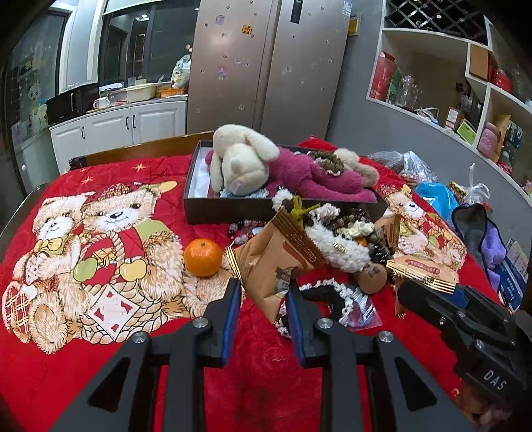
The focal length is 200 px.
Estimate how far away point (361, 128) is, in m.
0.997
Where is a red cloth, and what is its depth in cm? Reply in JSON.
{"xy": [263, 390], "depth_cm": 12.1}
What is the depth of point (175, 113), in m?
1.258
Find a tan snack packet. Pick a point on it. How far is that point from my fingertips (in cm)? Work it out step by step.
Where the fingertips would meet: pixel (261, 282), depth ≈ 13.1 cm
Tan snack packet: pixel (281, 252), depth ≈ 10.1 cm
Ahead = object depth - fingertip depth = 10.1 - 13.1 = -3.0 cm
Right of the fingertips ≈ 1.0 cm
Down from the fingertips ≈ -2.3 cm
Distance = sqrt(ahead^2 + right^2 + down^2) = sqrt((-3.0)^2 + 1.0^2 + (-2.3)^2) = 3.9 cm
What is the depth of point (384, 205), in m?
0.291
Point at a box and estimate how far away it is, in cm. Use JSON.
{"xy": [202, 209], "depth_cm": 23.9}
